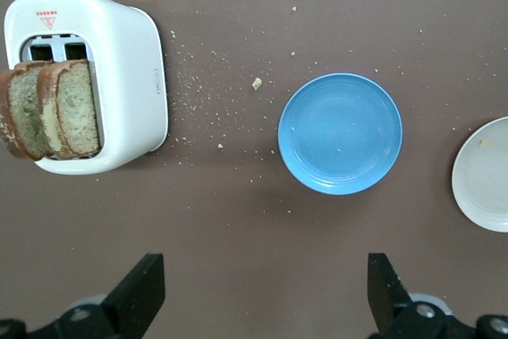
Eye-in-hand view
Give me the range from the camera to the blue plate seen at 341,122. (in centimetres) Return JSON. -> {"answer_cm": 56.7}
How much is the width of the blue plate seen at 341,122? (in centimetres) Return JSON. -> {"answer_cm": 19.7}
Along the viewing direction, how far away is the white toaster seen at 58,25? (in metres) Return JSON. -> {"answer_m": 0.398}
